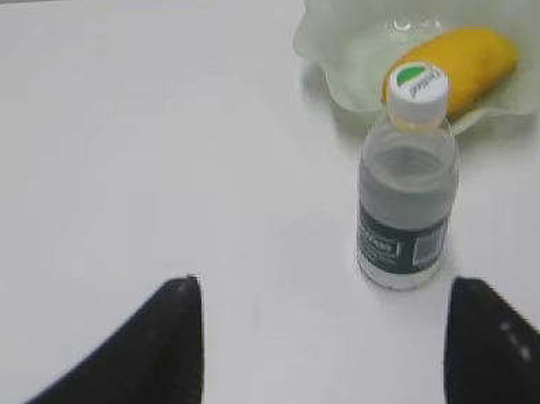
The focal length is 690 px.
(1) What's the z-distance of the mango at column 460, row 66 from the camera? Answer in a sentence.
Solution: By my estimate, the mango at column 460, row 66 is 53.2 cm from the camera.
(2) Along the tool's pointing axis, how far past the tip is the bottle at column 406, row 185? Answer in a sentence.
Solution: Along the gripper's pointing direction, the bottle at column 406, row 185 lies ahead of the fingertips by 24.5 cm.
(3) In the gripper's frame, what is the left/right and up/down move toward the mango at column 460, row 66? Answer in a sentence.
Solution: The alignment correction needed for the mango at column 460, row 66 in the gripper's frame is 11.3 cm to the right and 5.9 cm down.
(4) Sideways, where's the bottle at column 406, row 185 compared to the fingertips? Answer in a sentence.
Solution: To line the gripper up with the bottle at column 406, row 185, it needs to move 5.0 cm to the right.
